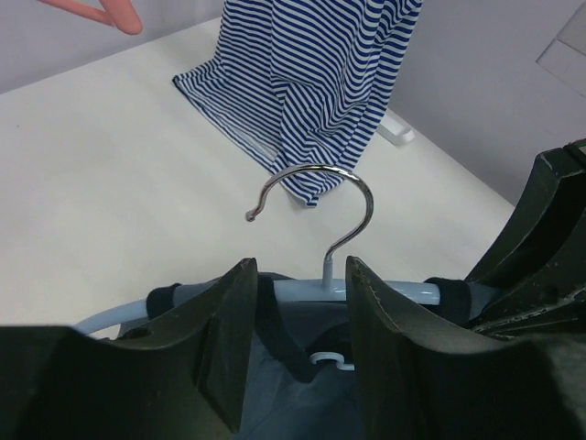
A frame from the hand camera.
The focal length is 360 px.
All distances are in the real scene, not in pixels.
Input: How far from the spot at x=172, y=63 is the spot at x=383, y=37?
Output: The distance is about 0.401 m.
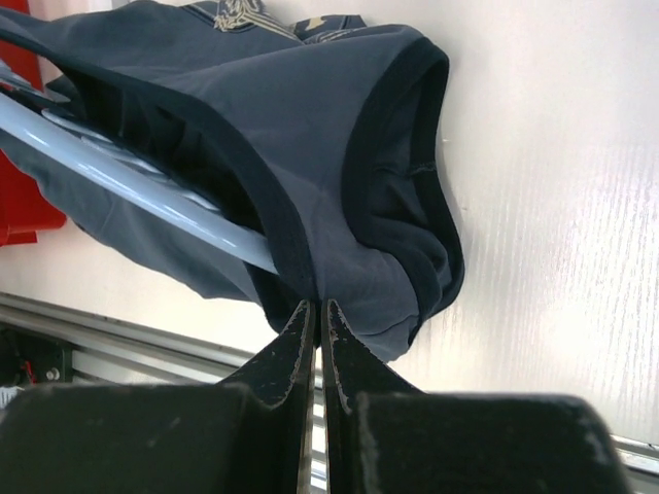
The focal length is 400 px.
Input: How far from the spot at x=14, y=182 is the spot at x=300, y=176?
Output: The distance is about 0.336 m.
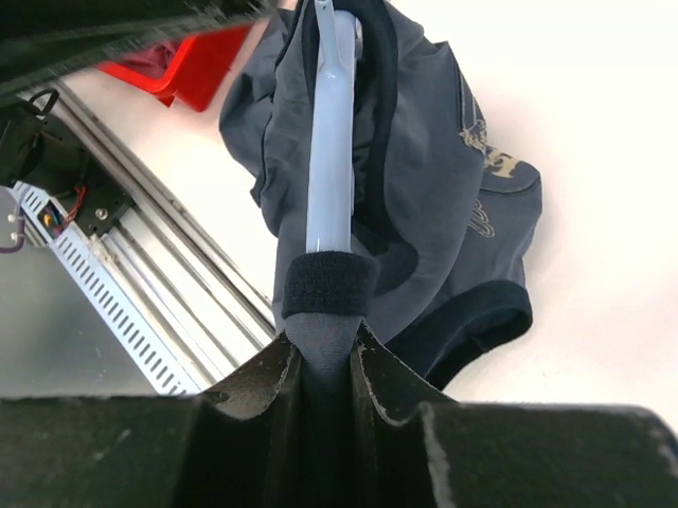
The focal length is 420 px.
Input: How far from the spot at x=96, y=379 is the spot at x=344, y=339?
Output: The distance is about 0.460 m.
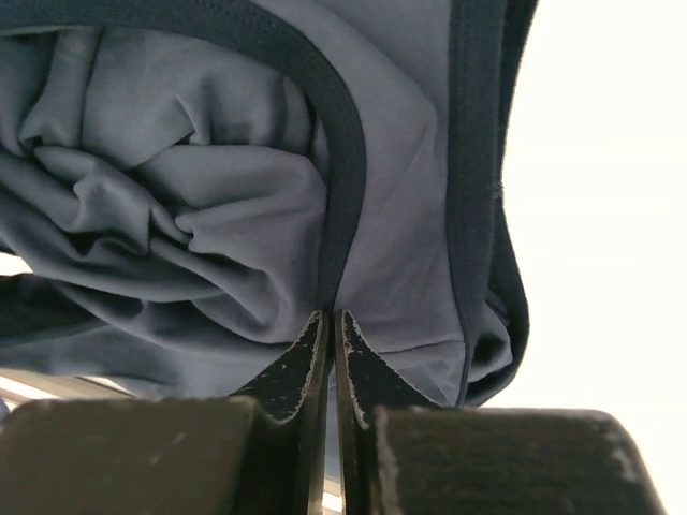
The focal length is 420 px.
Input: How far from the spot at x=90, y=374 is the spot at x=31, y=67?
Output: The distance is about 0.139 m.
